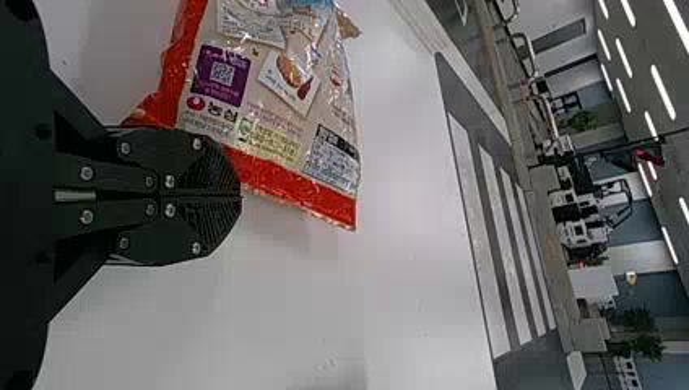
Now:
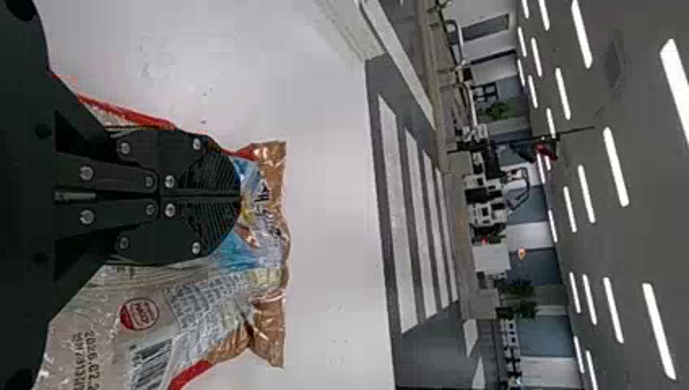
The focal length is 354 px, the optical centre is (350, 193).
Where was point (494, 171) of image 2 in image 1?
[586, 185]
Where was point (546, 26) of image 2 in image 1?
[632, 23]
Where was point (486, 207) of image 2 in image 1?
[580, 225]
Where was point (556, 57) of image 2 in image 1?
[648, 55]
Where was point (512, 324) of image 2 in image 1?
[630, 363]
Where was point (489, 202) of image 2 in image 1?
[583, 220]
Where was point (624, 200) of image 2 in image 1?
out of view
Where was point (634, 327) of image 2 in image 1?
out of view
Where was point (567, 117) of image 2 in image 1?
[672, 117]
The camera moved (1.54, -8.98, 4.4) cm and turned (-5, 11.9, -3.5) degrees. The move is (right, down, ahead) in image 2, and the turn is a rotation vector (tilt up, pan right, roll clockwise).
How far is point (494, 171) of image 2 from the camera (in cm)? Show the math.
Match in image 1: (586, 185)
Lens distortion: small
With the camera's turn undone = (586, 185) rotated by (5, -11.9, 3.5) degrees = (493, 167)
Shift in y = 167 - 171 = -4 px, too small to triangulate
Depth ≈ 979.5 cm
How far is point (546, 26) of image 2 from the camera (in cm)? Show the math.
Match in image 1: (632, 23)
Lens distortion: small
With the camera's turn undone = (632, 23) rotated by (5, -11.9, 3.5) degrees = (545, 23)
Shift in y = 23 - 26 = -3 px, too small to triangulate
Depth ≈ 841.5 cm
